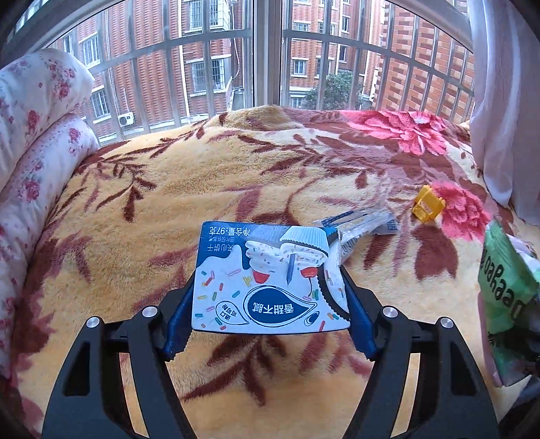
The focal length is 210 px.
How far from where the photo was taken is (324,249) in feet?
0.321

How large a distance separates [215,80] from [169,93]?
0.140m

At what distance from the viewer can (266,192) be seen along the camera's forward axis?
0.893ft

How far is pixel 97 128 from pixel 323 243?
30.56 inches

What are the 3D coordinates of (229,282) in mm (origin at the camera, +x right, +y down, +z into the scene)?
(-17, 26, 86)

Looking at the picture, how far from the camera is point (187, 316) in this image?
0.079 metres

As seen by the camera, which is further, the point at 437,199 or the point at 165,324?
the point at 437,199

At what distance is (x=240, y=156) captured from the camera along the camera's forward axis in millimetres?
334

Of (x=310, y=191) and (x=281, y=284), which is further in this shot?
(x=310, y=191)

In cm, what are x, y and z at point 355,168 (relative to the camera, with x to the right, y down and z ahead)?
(14.3, -8.4, 33.1)

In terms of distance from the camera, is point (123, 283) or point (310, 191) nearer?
point (123, 283)

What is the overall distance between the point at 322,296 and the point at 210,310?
0.047 m

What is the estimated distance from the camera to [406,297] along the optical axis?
185mm

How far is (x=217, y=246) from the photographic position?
0.094m

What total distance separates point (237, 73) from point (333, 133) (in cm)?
31.8

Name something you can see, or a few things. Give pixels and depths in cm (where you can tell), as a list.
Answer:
- blue-and-white snack box (270, 279): 8.8 cm
- clear wrapper (360, 224)
- floral blanket (200, 185): 28.2 cm

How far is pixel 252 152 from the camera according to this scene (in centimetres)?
34.2

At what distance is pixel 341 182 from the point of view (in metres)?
0.301
